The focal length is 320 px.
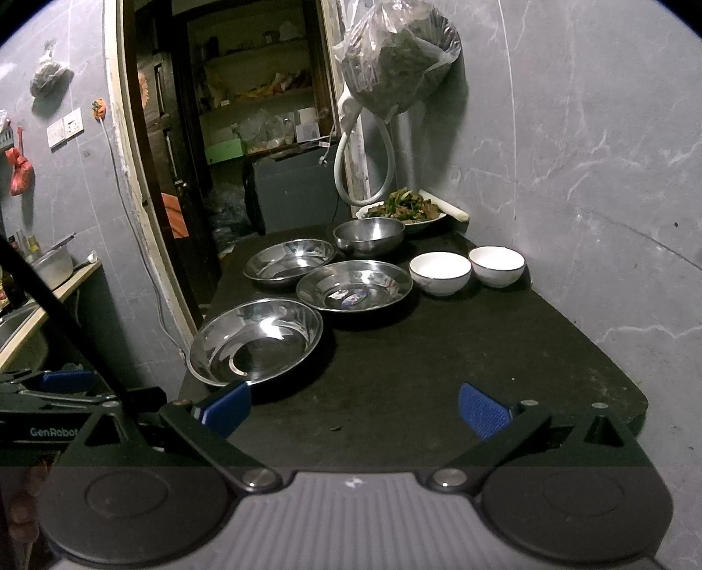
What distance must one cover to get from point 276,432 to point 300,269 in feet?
1.108

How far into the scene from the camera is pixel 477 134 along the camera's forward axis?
1.585 ft

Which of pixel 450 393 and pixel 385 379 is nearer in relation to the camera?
pixel 450 393

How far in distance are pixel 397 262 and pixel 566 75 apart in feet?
1.325

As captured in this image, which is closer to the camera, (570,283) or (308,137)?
(570,283)

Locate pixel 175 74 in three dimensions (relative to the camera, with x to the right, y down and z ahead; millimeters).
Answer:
(-992, -1245, 1247)

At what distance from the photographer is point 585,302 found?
330mm

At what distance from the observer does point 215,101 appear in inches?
68.35

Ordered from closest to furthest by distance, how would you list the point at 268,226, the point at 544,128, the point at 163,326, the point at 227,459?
the point at 227,459
the point at 544,128
the point at 163,326
the point at 268,226

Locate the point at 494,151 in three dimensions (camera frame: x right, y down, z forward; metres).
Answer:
(0.220, -0.242, 0.452)

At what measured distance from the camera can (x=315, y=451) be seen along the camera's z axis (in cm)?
25.8

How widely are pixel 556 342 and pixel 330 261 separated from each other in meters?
0.399

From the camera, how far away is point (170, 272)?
1.046 m

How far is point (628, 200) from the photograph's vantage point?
229mm

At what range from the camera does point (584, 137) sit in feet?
0.855

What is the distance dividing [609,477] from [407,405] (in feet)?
0.840

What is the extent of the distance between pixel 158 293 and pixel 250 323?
0.852 meters

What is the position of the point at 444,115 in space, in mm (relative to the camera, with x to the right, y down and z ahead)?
(177, -379, 569)

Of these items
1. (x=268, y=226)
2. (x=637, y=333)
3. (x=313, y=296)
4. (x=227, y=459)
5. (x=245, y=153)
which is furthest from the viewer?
(x=245, y=153)

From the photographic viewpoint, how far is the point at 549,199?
1.178ft

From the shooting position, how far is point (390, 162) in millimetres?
892

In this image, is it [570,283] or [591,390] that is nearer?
[591,390]

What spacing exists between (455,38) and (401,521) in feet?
2.073
